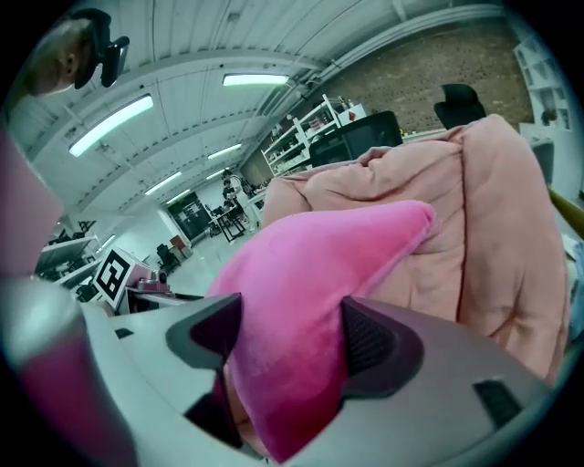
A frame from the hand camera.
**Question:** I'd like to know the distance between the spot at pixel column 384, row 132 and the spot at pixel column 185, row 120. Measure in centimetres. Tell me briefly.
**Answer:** Close to 341.9 cm.

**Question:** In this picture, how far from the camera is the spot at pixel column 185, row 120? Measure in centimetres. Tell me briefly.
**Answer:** Its depth is about 188.5 cm.

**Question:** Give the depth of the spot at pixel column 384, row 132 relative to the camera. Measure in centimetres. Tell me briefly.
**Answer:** It's roughly 45.4 cm from the lens.

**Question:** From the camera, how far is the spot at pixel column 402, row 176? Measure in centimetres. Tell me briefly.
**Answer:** Estimated at 20.7 cm.

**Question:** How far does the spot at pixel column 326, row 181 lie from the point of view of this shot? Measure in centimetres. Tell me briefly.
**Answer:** About 31.2 cm.

